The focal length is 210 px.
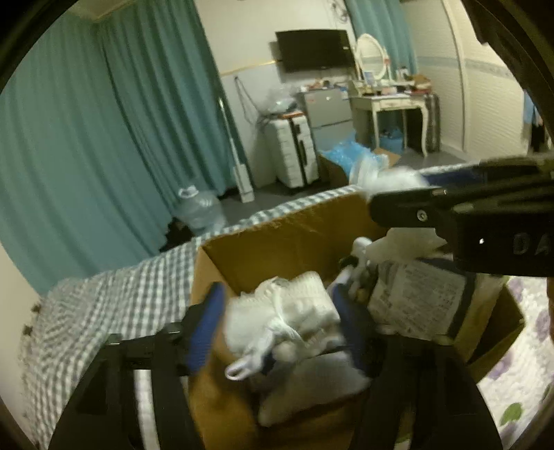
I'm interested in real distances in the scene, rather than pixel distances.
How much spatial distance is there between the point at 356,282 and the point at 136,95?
2134mm

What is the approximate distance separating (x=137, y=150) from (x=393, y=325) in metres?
2.073

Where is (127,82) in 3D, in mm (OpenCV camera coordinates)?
(-1311, -1331, 1185)

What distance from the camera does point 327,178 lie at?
5.442ft

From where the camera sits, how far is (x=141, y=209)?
140.4 centimetres

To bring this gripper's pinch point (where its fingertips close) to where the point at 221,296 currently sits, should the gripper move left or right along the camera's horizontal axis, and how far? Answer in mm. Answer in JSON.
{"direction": "left", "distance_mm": 29}

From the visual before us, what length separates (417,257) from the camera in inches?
5.10

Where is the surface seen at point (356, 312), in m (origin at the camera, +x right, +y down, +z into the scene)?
(0.037, 0.036, 0.087)

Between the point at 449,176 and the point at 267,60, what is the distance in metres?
1.985

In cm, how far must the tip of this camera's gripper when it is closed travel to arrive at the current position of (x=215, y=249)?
8.4

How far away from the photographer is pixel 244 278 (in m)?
0.219

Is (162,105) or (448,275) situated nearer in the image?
(448,275)

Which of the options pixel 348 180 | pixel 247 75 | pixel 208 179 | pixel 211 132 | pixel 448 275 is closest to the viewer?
pixel 448 275

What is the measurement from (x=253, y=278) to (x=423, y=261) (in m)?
0.164

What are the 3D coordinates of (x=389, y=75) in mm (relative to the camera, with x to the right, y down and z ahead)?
(1210, -1667, 1562)

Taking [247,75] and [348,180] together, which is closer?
[348,180]

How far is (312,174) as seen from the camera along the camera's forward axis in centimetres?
169.3

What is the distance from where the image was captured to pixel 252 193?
1912 millimetres

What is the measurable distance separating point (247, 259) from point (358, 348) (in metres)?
0.149

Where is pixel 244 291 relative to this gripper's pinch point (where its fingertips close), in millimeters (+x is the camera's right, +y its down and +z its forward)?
(-34, 31, 100)

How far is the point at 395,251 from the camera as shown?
14.7 cm

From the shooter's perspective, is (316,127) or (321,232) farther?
(316,127)

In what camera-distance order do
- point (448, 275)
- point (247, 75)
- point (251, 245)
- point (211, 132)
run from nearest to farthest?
point (448, 275) → point (251, 245) → point (247, 75) → point (211, 132)

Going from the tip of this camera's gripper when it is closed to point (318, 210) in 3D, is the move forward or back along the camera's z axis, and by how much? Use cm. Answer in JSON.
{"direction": "forward", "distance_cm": 6.3}

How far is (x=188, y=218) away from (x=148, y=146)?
900 millimetres

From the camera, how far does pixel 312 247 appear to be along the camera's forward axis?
21.5 centimetres

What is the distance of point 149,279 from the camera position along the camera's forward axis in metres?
0.326
